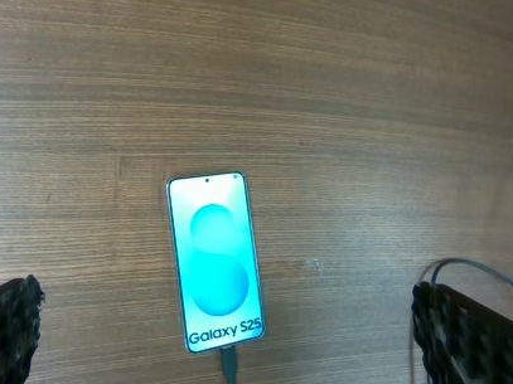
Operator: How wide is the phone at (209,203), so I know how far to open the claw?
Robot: 68mm
